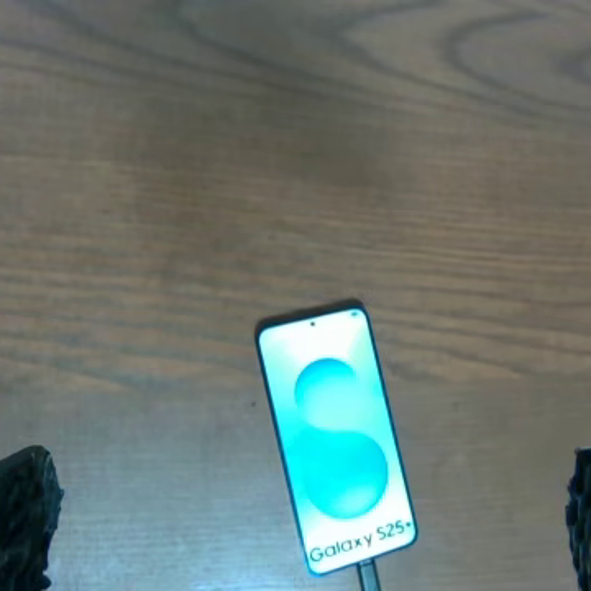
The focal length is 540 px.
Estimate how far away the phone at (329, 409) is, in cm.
34.0
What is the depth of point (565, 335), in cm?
39.4
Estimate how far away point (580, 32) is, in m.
0.43
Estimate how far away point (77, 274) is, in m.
0.32
